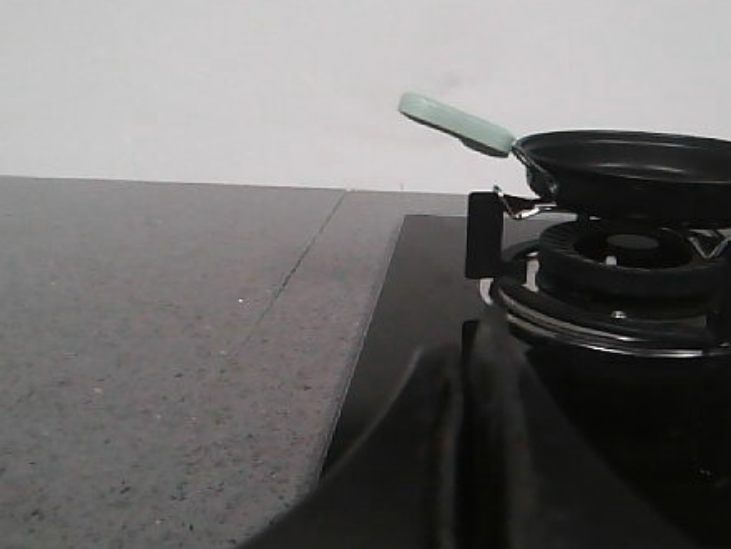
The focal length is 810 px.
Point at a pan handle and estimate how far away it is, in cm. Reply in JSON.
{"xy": [485, 137], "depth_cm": 40.6}
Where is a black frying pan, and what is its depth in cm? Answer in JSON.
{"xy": [612, 187], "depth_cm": 40.1}
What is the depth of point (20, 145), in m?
0.729
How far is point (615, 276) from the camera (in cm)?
42.6
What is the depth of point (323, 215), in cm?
66.0
